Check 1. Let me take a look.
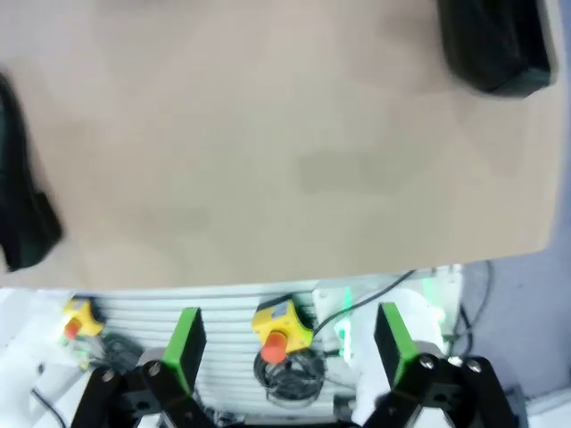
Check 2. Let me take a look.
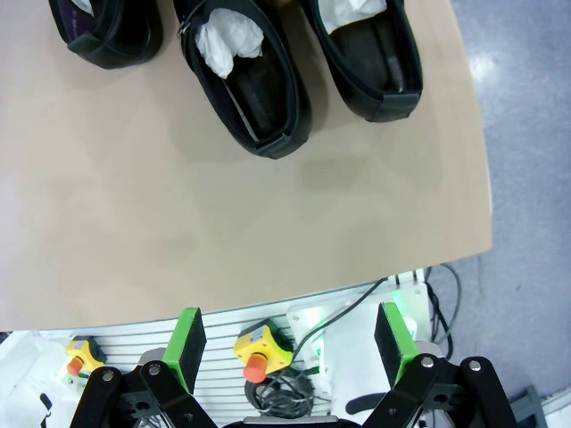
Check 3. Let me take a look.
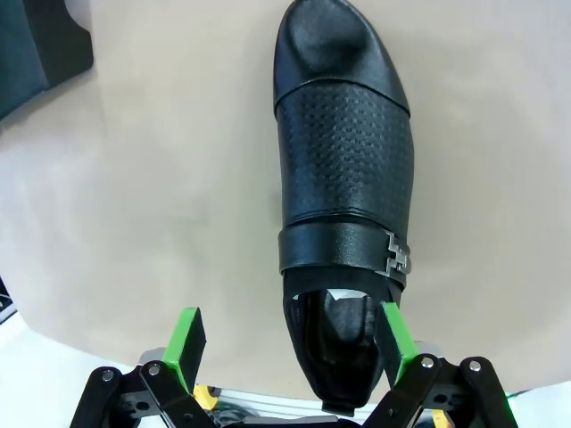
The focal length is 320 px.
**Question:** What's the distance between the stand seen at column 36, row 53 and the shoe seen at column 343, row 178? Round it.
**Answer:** 0.26 m

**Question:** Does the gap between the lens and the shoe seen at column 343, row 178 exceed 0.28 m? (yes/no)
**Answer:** No

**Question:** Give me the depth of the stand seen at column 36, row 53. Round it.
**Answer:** 0.18 m

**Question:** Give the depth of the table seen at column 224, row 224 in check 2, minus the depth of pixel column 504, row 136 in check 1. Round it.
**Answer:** 0.11 m

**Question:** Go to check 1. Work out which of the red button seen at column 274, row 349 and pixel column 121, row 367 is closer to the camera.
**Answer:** The red button seen at column 274, row 349

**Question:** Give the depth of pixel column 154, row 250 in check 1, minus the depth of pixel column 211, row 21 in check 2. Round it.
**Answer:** 0.16 m

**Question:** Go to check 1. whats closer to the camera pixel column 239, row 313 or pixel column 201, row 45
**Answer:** Pixel column 201, row 45

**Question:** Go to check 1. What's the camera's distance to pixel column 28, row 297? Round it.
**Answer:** 0.66 m

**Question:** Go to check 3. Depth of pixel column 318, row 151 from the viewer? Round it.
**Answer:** 0.17 m

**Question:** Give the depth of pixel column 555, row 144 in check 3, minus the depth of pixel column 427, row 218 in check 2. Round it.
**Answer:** -0.14 m

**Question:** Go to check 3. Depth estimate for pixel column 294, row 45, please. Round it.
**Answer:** 0.17 m

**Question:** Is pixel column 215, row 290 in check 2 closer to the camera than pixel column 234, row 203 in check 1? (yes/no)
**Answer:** No

